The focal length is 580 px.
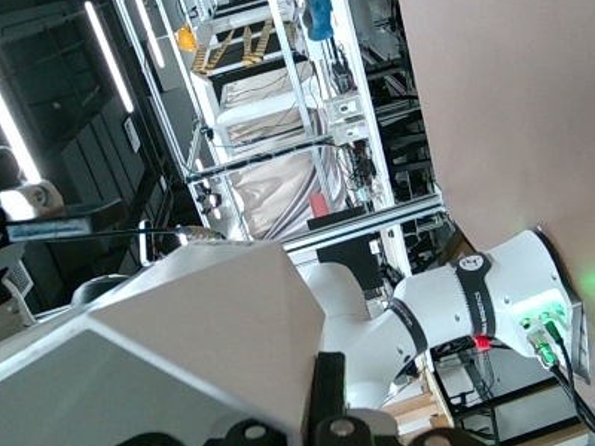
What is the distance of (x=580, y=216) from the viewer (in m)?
0.749

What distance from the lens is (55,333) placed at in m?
0.158

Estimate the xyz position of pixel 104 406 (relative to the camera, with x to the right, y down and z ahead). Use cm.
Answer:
(-5.2, 5.0, 16.7)

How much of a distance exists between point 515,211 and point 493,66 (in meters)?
0.278

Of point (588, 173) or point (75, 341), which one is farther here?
point (588, 173)

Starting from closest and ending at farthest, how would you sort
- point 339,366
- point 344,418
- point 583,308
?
1. point 344,418
2. point 339,366
3. point 583,308

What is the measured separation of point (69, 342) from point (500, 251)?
34.49 inches

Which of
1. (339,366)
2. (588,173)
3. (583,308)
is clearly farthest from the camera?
(583,308)

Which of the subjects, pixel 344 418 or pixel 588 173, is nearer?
pixel 344 418

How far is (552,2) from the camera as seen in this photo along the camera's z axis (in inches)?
25.08

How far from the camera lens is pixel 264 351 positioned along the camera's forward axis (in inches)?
5.84

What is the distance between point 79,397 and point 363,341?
74.9 centimetres

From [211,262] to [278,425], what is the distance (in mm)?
70

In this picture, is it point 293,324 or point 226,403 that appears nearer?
point 226,403

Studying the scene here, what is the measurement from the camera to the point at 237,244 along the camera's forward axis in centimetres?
20.9

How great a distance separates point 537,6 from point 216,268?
664 mm

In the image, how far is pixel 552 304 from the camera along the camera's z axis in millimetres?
869

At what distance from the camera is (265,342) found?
15.2cm

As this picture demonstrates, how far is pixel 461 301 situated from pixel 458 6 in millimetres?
516

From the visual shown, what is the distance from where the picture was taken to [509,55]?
81.7cm

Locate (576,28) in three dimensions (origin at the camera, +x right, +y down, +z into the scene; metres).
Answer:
(0.312, -0.217, 0.603)

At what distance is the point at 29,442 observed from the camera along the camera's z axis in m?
0.159

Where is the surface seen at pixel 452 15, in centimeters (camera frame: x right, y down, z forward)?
(28.9, -38.6, 102.3)
